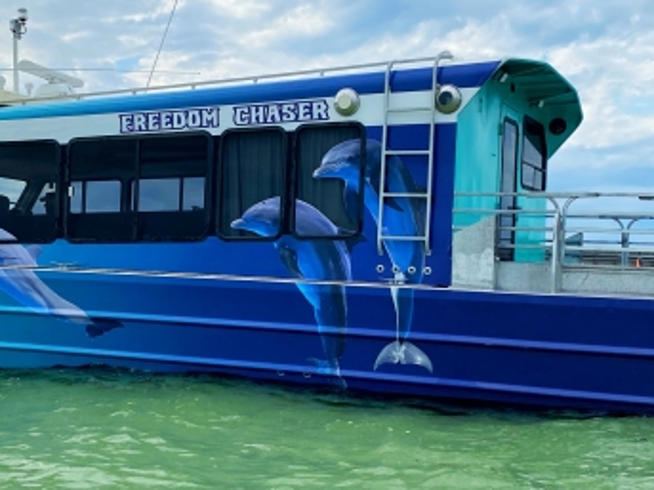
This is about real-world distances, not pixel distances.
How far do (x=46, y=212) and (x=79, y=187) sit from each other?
19.6 inches

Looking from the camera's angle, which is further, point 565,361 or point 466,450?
point 565,361

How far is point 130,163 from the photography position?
8838mm

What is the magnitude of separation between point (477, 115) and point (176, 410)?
382cm

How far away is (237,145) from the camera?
329 inches

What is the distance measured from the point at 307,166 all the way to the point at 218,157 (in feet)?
3.19

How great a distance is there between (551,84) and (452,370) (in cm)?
324

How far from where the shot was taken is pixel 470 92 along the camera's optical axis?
7.70m

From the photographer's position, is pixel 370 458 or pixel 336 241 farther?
pixel 336 241

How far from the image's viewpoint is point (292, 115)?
8.12 meters

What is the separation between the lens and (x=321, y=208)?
8032 millimetres

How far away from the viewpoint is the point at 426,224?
25.2 feet

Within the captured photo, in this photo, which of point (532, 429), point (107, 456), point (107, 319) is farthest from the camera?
point (107, 319)

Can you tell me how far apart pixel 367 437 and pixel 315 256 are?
204 centimetres

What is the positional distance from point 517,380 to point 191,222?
11.3ft

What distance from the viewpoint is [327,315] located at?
309 inches

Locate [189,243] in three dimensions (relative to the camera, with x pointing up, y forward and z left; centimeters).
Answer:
(2, 845, 138)

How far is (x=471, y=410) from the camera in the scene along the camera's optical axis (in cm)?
767

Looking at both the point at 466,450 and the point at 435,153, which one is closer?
the point at 466,450

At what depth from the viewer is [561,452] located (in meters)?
6.15

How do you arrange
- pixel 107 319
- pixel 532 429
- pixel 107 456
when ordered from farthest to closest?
pixel 107 319
pixel 532 429
pixel 107 456

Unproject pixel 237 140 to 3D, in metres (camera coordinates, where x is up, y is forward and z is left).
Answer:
(1.03, 8.37, 0.89)

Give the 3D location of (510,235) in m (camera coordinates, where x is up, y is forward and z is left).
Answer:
(0.09, 8.10, -1.69)
